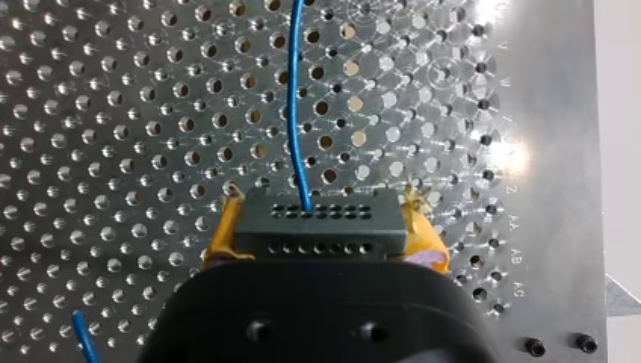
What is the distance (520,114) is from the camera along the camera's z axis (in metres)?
0.254

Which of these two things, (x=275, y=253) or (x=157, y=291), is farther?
(x=157, y=291)

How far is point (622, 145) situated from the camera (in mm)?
264

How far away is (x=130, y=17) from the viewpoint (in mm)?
261

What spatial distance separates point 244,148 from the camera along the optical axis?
10.53 inches

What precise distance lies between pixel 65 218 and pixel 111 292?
0.176ft

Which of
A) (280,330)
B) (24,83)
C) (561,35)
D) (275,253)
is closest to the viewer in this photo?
(280,330)

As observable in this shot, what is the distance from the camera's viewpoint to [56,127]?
0.896ft

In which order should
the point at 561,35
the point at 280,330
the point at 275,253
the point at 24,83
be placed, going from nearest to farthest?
the point at 280,330 < the point at 275,253 < the point at 561,35 < the point at 24,83

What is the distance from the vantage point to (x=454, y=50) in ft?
0.828

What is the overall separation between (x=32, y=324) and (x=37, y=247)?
0.170 ft

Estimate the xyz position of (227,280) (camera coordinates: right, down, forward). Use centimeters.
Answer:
(-1.6, 1.7, 8.1)

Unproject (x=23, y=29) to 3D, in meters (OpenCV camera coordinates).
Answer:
(-0.174, -0.093, 0.267)

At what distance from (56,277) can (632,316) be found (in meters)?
0.362

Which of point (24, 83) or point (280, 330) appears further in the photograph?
point (24, 83)

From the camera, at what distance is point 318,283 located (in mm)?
80

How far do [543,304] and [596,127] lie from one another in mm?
106

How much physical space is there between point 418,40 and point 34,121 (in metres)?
0.232

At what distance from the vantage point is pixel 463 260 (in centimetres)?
26.7

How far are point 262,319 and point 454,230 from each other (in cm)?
21.2

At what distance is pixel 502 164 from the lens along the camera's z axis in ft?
0.849

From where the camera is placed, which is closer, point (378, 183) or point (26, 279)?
point (378, 183)

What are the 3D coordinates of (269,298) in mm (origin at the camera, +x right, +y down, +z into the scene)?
(-8, 19, 77)
